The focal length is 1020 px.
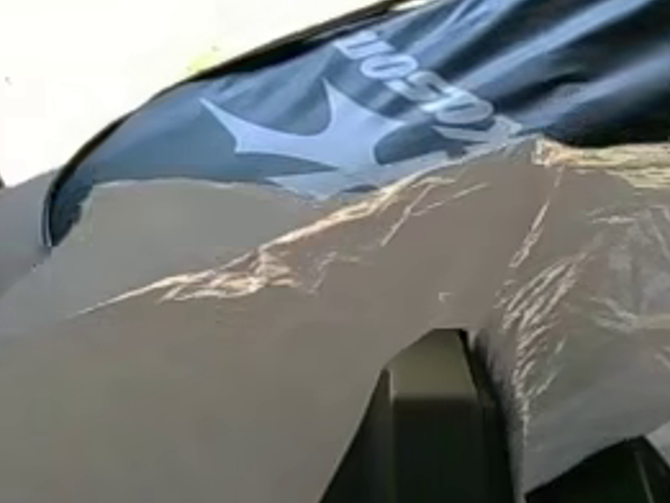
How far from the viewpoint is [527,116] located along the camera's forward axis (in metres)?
0.457

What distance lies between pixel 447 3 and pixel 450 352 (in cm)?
51.3

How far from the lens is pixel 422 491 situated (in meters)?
0.068

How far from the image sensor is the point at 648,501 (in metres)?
0.068

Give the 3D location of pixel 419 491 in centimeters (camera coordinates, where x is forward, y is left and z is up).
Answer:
(6.8, -0.6, -1.6)

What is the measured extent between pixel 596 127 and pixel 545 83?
0.160ft

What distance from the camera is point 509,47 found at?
51.4 cm

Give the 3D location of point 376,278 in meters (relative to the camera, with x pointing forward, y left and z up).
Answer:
(0.126, -0.005, -0.003)

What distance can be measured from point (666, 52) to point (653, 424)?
1.440 ft

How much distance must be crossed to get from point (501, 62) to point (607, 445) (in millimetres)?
449

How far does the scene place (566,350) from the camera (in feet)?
0.261

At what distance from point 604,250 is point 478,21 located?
0.469 m

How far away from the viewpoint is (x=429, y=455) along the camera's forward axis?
0.232 ft

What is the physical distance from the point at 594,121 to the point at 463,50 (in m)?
0.104

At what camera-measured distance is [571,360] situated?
7.9 cm

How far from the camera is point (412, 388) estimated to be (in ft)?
0.252

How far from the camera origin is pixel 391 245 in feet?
0.414

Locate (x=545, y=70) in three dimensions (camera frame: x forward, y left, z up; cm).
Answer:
(48.7, -10.2, 8.7)
